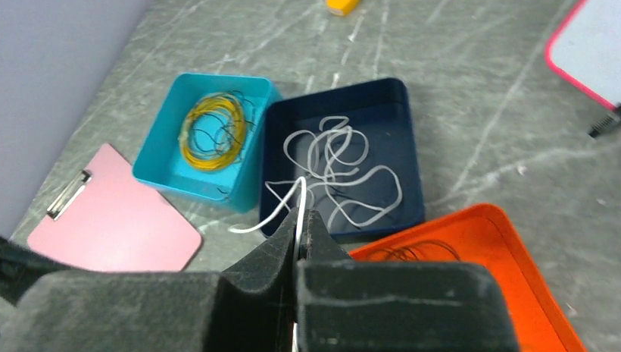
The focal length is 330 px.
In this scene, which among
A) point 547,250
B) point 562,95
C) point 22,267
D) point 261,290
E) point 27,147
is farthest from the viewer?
point 27,147

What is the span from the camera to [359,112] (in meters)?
0.45

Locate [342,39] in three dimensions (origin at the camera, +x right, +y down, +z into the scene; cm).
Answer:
(5.1, -21.2, 51.2)

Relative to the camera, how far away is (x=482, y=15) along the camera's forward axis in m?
0.44

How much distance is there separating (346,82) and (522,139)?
24.1 centimetres

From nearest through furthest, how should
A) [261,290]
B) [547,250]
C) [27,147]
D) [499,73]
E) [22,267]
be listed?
[261,290]
[22,267]
[547,250]
[499,73]
[27,147]

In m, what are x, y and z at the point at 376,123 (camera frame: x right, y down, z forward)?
(0.088, -0.070, 0.437)

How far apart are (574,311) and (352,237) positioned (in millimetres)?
218

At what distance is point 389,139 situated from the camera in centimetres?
42.2

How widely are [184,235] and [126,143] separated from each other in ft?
0.78

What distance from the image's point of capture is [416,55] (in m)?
0.46

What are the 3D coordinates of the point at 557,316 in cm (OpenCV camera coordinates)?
(20.7, 11.7, 26.6)

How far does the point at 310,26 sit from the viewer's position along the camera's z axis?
1.789 feet

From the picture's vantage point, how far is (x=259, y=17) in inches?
23.46

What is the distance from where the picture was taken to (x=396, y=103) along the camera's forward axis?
434 mm

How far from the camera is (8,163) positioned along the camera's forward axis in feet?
1.95

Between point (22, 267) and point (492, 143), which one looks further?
point (492, 143)

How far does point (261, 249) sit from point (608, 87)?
409 millimetres

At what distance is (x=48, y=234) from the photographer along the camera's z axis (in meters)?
0.57

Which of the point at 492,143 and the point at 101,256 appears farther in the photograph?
the point at 101,256

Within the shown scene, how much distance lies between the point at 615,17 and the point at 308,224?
0.39 meters

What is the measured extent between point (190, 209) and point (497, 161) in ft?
1.37

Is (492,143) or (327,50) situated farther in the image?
(327,50)
